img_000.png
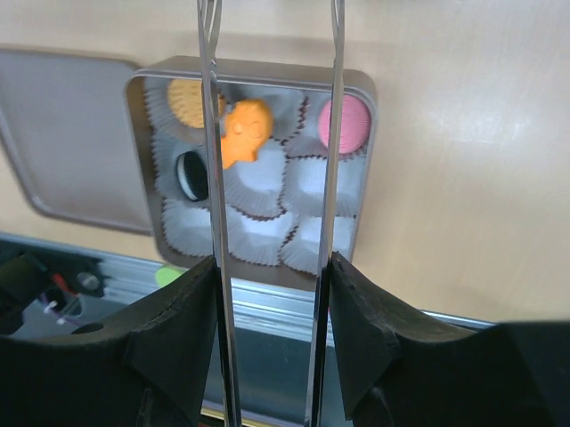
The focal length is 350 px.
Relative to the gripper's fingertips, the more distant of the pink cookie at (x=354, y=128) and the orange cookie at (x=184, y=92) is the orange cookie.
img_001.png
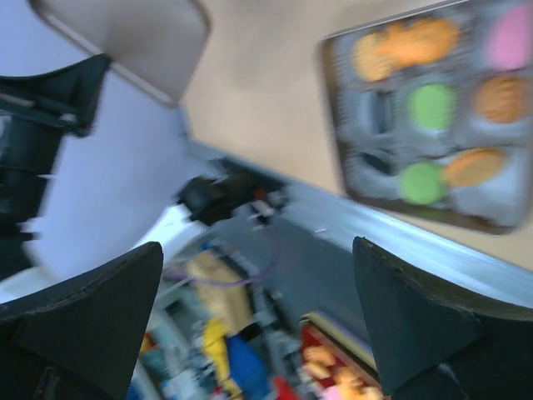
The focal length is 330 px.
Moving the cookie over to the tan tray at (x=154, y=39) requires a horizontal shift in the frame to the left.
